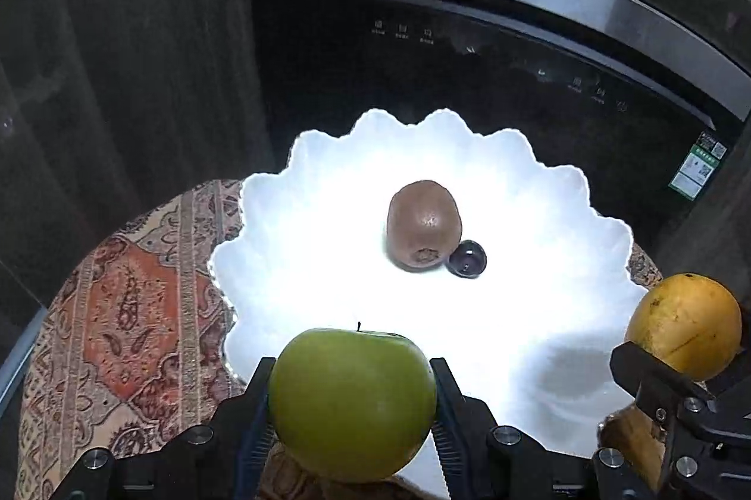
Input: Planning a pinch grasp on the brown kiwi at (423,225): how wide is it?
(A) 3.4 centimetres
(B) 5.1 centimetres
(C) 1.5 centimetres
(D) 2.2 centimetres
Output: (B)
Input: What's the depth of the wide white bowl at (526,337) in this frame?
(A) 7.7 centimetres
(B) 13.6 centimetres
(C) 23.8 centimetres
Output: (C)
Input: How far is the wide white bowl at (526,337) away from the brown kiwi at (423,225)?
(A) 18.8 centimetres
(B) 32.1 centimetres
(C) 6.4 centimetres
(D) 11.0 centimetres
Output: (D)
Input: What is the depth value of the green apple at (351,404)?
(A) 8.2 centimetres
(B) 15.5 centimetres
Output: (A)
